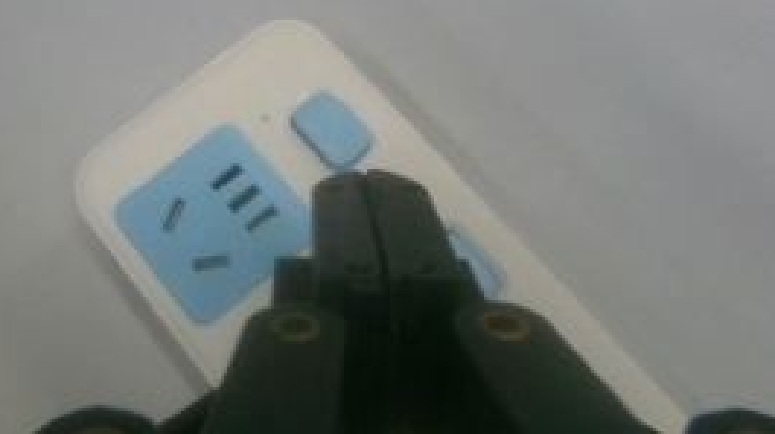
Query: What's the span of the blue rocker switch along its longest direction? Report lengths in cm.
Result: 1.8 cm.
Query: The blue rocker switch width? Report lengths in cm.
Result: 1.3 cm.
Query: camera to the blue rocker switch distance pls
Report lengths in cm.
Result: 14.4 cm.
